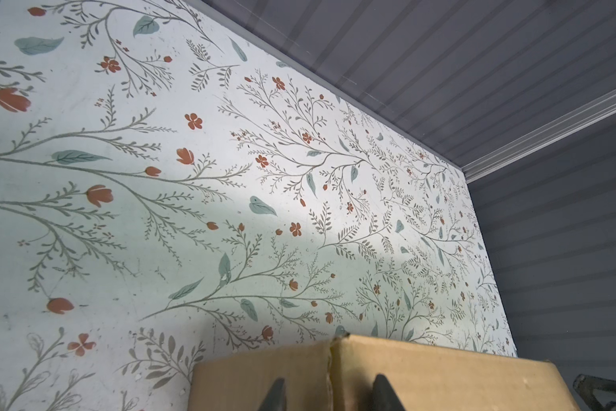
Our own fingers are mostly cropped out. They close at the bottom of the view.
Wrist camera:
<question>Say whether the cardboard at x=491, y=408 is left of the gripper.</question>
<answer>No</answer>
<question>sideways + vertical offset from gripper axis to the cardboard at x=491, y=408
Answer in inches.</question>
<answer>3.4 inches right and 2.0 inches down</answer>
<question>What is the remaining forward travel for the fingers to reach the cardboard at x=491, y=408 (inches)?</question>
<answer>1.0 inches</answer>
